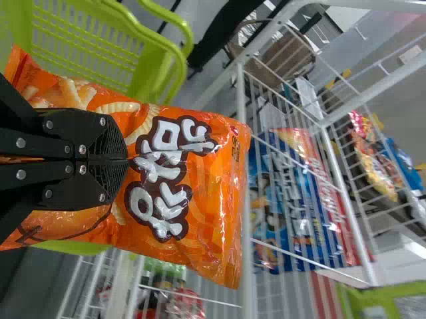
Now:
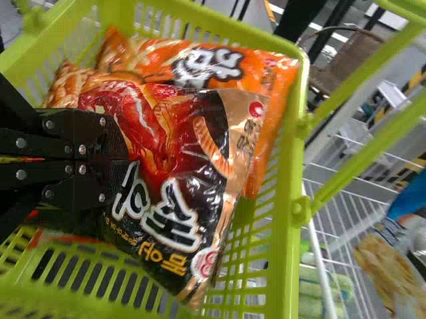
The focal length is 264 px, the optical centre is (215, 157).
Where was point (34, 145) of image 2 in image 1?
on the gripper
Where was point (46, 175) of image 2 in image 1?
on the gripper
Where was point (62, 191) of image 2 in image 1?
on the gripper
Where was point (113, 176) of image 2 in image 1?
on the gripper
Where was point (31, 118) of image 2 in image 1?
on the gripper
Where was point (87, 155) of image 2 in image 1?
on the gripper
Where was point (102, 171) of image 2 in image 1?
on the gripper
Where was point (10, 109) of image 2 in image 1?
on the gripper
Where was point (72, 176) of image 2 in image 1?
on the gripper
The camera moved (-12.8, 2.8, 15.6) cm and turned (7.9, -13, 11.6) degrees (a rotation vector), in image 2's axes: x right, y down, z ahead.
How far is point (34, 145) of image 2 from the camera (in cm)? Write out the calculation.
Match in image 1: it moves with the camera, so can't triangulate
Estimated depth ≈ 9.8 cm
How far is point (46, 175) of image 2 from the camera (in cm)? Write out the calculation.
Match in image 1: it moves with the camera, so can't triangulate
Estimated depth ≈ 10.5 cm
